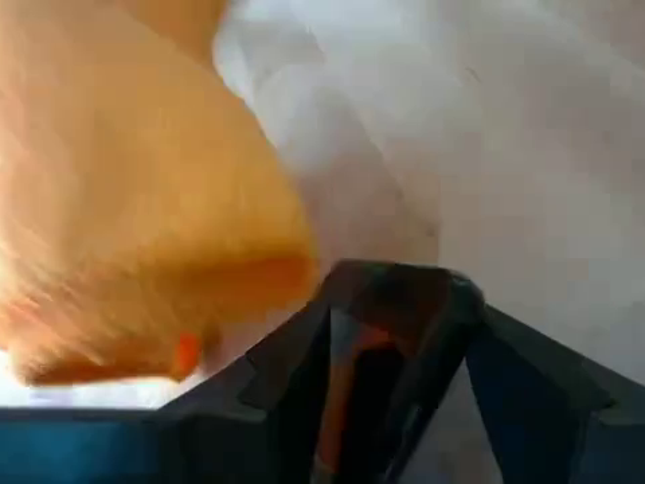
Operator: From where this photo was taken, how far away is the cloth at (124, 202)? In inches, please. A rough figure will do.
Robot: 4
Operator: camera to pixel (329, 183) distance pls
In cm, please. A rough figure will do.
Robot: 19
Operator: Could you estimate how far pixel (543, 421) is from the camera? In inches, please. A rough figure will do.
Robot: 3
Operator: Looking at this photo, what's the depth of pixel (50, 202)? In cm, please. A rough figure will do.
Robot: 10
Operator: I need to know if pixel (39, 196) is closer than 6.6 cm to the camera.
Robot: No
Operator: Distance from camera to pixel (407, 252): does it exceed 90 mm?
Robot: Yes
